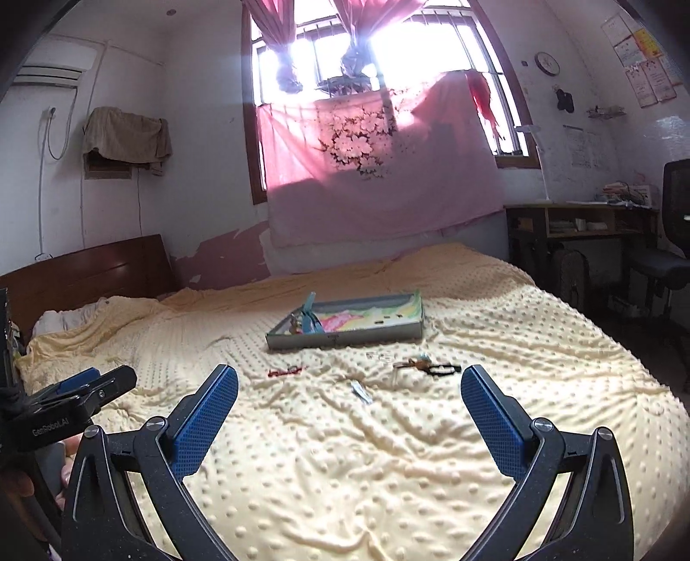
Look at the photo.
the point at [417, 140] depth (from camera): 123.9 cm
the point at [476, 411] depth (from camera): 8.5 cm
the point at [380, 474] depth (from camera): 21.6 cm
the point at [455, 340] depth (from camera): 46.0 cm
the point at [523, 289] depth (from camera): 51.2 cm
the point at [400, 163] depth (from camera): 129.2 cm
